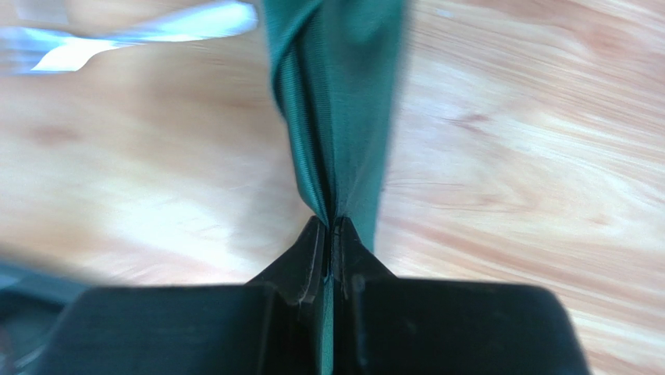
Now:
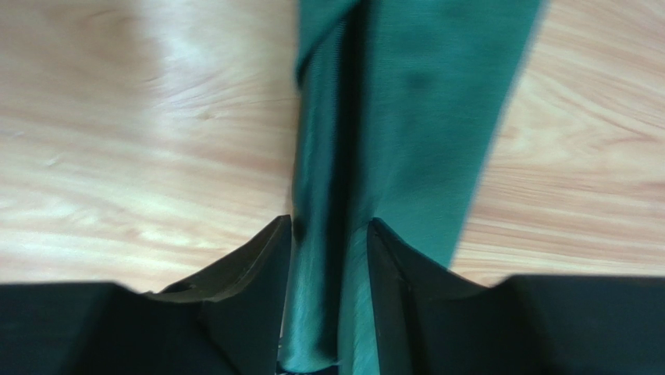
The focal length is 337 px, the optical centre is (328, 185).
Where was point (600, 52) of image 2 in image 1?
out of view
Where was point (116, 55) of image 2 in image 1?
hidden
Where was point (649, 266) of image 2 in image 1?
out of view
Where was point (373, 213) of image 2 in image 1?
moved
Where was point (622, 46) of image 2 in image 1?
out of view
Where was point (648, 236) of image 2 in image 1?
out of view
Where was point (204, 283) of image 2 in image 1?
on the gripper
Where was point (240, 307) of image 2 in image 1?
on the gripper
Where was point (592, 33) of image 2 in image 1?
out of view
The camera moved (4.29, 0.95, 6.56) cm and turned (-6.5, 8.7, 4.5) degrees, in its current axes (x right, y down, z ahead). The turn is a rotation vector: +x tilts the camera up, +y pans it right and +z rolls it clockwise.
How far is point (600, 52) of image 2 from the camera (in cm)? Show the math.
Match in image 1: out of view, so can't triangulate
Estimated depth ≈ 15.2 cm
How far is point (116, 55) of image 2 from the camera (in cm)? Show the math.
Match in image 1: hidden, so can't triangulate
Estimated depth ≈ 13.1 cm
